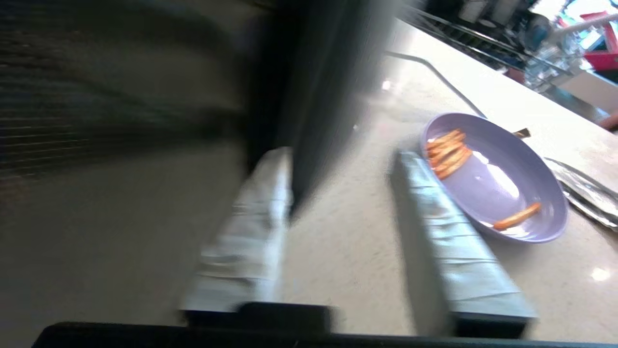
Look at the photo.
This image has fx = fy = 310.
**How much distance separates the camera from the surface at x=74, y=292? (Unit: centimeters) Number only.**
21.0

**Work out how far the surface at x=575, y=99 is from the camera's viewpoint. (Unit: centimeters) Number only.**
203.7

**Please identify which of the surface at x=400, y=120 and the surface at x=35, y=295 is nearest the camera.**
surface at x=35, y=295

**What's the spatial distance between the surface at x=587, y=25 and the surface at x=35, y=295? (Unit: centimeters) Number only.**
124.0

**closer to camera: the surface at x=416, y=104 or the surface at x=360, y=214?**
surface at x=360, y=214

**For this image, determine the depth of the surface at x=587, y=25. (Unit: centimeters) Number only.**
84.8

